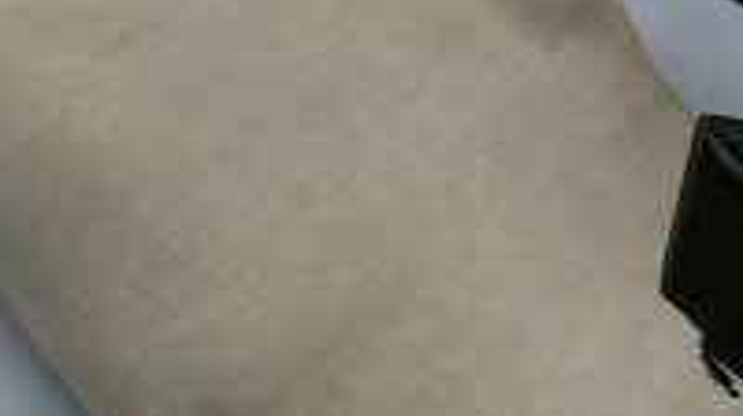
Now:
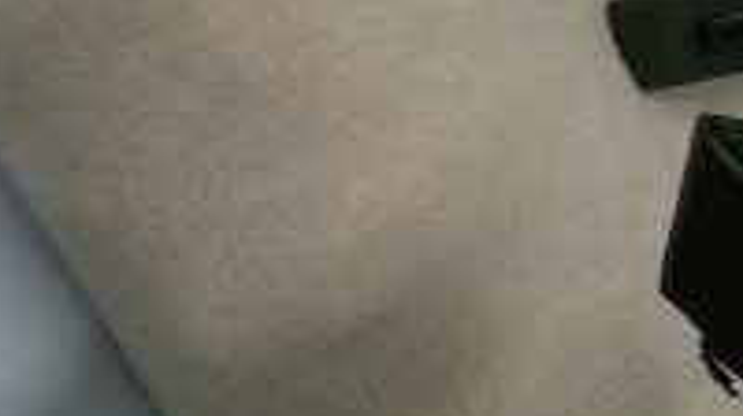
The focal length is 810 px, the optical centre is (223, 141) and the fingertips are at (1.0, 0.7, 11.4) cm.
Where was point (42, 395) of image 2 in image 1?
out of view
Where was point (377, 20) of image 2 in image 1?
[262, 191]
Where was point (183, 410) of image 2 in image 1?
out of view
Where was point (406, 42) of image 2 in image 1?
[285, 204]
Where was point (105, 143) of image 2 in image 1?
[81, 300]
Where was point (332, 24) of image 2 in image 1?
[229, 199]
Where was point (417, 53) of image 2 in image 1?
[293, 212]
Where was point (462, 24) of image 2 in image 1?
[330, 183]
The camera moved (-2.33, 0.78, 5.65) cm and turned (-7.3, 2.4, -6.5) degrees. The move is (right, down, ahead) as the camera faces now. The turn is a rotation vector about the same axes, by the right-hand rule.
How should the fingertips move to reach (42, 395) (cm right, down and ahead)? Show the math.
Same point in image 1: out of view, so can't triangulate
Depth by eye: about 13.8 cm
Right of the camera = (x - centre x) * depth / focal length = (42 - 223) * 13.8 / 810 = -3.1 cm
Down from the camera = (y - centre y) * depth / focal length = (395 - 141) * 13.8 / 810 = 4.3 cm
From the fingertips = (right, down, depth) - fingertips = (-3.1, 4.3, 13.8) - (1.0, 0.7, 11.4) = (-4.1, 3.6, 2.4) cm
Is that point where the fingertips would close? no
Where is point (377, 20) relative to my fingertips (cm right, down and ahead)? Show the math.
Same point in image 1: (262, 191)
Lens distortion: small
Corrected for the turn = (262, 191) rotated by (7.3, -2.4, 6.5) degrees = (228, 90)
Shift in x = 228 - 377 = -149 px
Pixels from centre = 228 - 223 = 5 px
Depth = (focal length * move right - pixels from centre * move ahead) / shift = (810 * (-2.33) - 5 * 5.65) / (-149) = (-1887.3 - 28.25) / (-149) = -1915.55 / (-149) = 12.9 cm
Right of the camera = (x - centre x) * depth / focal length = (377 - 223) * 12.9 / 810 = 2.5 cm
Down from the camera = (y - centre y) * depth / focal length = (20 - 141) * 12.9 / 810 = -1.9 cm
From the fingertips = (right, down, depth) - fingertips = (2.5, -1.9, 12.9) - (1.0, 0.7, 11.4) = (1.5, -2.6, 1.5) cm
Is that point where the fingertips would close? no
